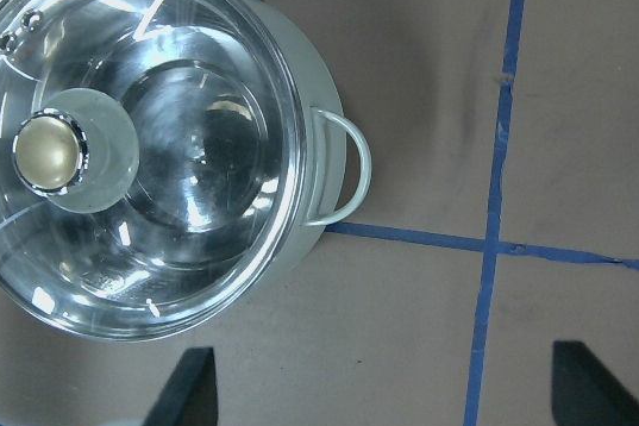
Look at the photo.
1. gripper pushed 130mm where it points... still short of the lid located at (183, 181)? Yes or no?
yes
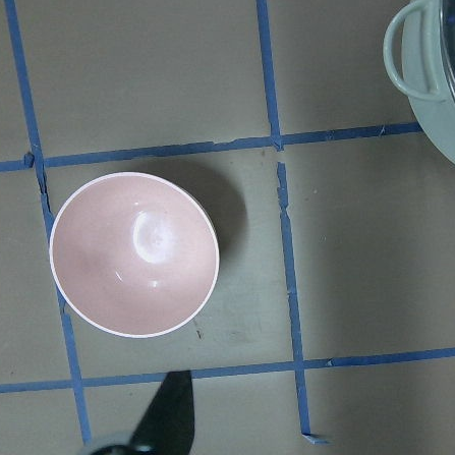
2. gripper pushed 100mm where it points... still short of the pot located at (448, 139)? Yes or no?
yes
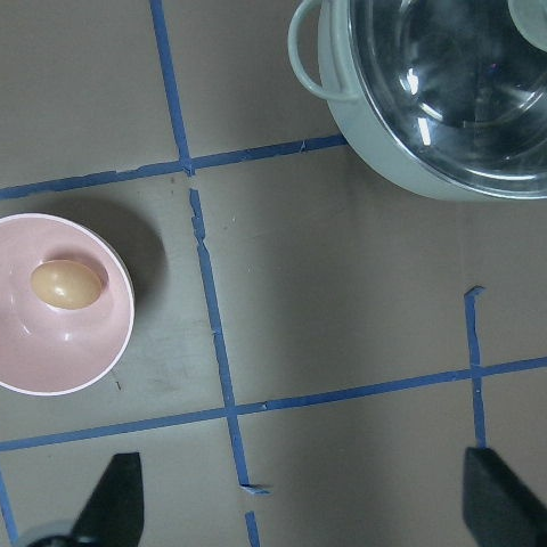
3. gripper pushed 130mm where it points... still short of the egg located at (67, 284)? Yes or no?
yes
